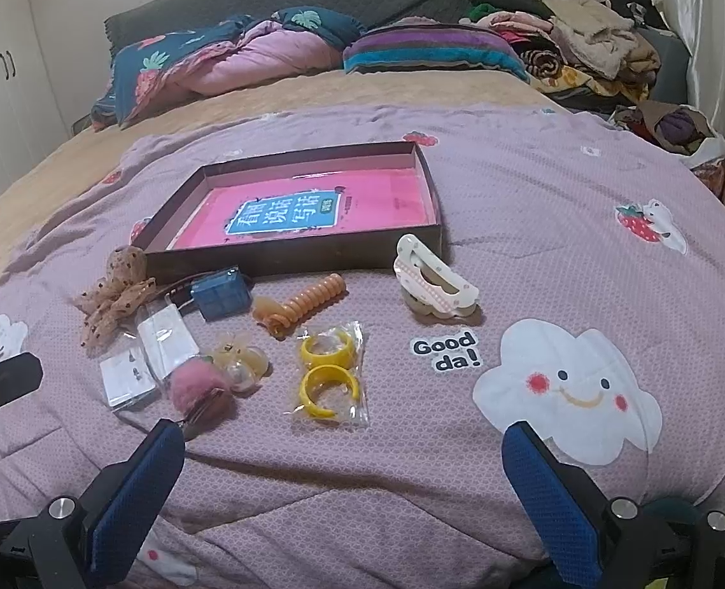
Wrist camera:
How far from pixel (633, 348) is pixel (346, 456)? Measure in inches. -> 9 inches
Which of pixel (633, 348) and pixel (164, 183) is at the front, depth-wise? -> Pixel (633, 348)
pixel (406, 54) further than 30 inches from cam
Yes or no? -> Yes
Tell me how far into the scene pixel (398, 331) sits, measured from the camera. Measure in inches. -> 11 inches
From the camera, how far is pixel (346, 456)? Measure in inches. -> 8 inches
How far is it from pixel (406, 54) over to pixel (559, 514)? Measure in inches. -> 54 inches
